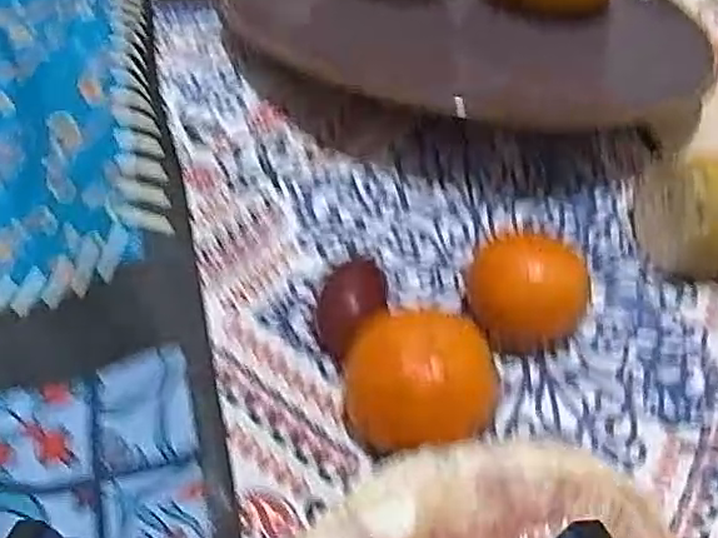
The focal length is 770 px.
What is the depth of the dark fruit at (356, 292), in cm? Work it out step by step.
Physical size ≈ 2.4 cm
Endpoints: (318, 338), (378, 267)
Size in pixels = √((378 − 318)² + (338 − 267)²) = 93 px
Distance = focal length × physical size ÷ size in pixels = 770 × 2.4 ÷ 93 = 19.9 cm
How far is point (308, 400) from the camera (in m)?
0.193
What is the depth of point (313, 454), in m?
0.185
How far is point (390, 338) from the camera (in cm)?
17.8
